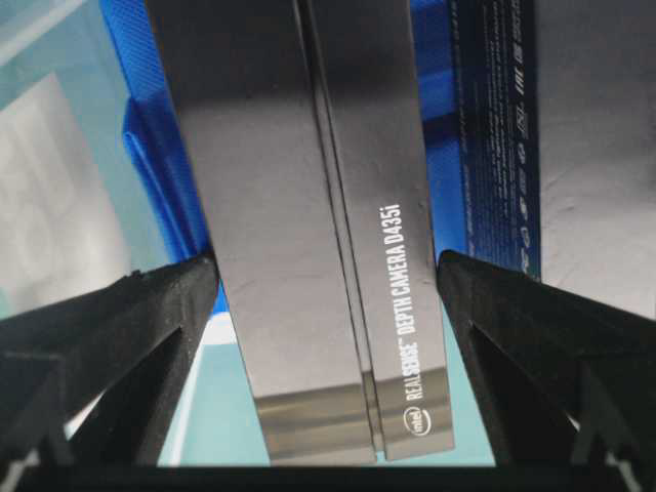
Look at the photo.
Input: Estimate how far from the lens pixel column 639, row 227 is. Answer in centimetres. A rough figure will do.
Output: It's roughly 16 cm from the lens.
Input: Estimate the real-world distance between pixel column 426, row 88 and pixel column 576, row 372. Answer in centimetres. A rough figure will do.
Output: I get 15 cm.
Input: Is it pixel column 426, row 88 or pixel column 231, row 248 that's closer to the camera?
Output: Going with pixel column 231, row 248.
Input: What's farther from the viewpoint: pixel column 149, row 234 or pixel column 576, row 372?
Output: Pixel column 149, row 234, it's more distant.
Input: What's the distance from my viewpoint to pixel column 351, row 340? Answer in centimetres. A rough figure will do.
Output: Somewhere near 17 cm.
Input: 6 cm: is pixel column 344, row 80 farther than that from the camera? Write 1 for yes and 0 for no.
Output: 1
